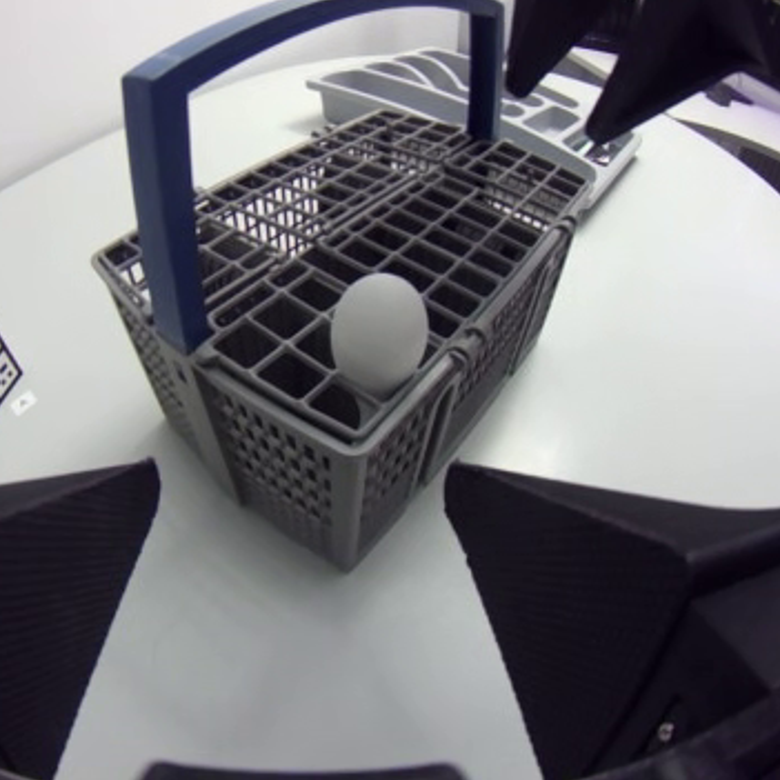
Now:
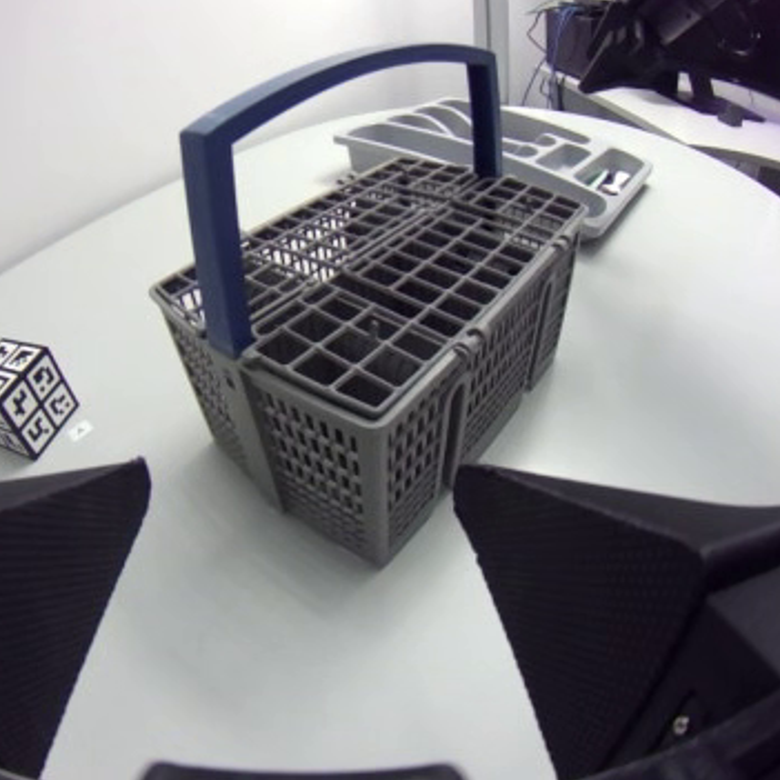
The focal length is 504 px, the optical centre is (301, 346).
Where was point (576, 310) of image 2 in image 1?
[565, 287]
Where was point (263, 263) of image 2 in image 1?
[224, 229]
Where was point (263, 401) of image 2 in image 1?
[220, 399]
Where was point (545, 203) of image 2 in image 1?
[547, 175]
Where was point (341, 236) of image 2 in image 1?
[314, 200]
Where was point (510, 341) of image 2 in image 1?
[502, 333]
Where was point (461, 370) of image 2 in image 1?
[453, 374]
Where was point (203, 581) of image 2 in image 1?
[155, 581]
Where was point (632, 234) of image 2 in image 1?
[619, 206]
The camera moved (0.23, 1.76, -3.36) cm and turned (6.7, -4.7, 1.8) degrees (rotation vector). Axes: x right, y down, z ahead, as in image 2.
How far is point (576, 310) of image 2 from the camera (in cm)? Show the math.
Same point in image 1: (565, 287)
Lens distortion: too large to triangulate
Depth by eye ≈ 37.3 cm
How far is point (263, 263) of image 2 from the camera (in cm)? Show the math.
Same point in image 1: (224, 229)
Lens distortion: small
Corrected for the turn = (224, 229) rotated by (-6.7, 4.7, -1.8) degrees = (264, 292)
Shift in y = 292 - 263 = 29 px
Pixels from centre = 292 - 346 = -54 px
Depth = (focal length × move down - pixels from centre × move ahead) / shift = (504 × 1.76 - (-54) × (-3.36)) / 29 = (887.04 - 181.44) / 29 = 705.6 / 29 = 24.3 cm
